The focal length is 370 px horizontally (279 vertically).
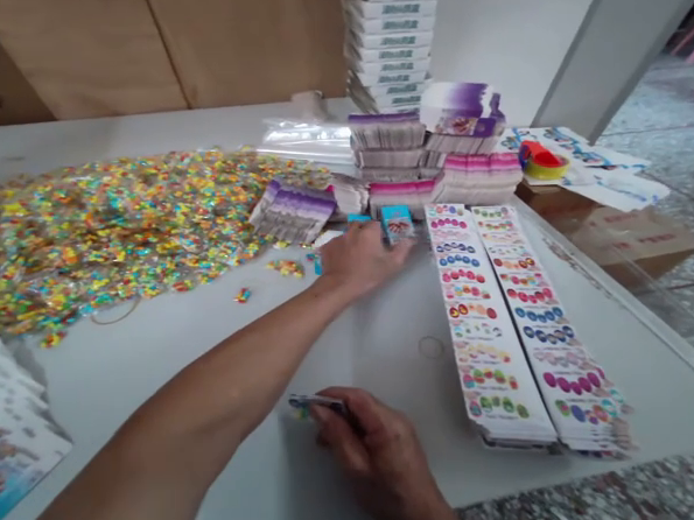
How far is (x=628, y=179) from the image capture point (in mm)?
972

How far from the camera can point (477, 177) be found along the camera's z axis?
546 millimetres

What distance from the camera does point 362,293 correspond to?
0.433 m

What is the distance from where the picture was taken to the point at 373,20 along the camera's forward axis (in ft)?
2.003

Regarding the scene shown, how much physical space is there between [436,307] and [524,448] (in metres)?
0.204

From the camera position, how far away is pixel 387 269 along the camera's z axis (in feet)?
1.481

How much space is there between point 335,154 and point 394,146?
0.217 m

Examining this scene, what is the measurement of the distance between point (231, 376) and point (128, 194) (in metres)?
0.389

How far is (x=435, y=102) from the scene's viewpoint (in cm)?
52.7

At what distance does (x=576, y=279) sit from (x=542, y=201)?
49.9 cm

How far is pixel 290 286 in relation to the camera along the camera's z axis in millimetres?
521

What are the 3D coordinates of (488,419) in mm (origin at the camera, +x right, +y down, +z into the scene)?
(121, 180, 354)

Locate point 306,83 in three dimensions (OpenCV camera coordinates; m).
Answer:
(-0.116, -0.679, 0.993)

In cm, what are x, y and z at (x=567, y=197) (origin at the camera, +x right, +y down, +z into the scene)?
(58.9, -22.4, 99.9)

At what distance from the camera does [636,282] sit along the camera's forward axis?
97.5 cm

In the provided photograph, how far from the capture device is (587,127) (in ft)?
4.148
